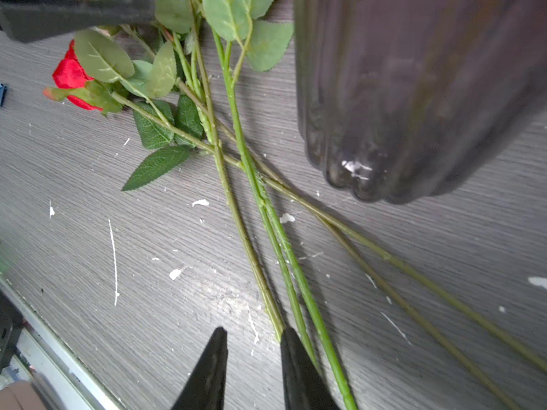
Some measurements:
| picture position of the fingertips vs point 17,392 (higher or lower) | higher |
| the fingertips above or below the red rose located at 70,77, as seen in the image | below |
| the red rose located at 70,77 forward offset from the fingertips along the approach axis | 0.174 metres |
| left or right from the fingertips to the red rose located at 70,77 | left |
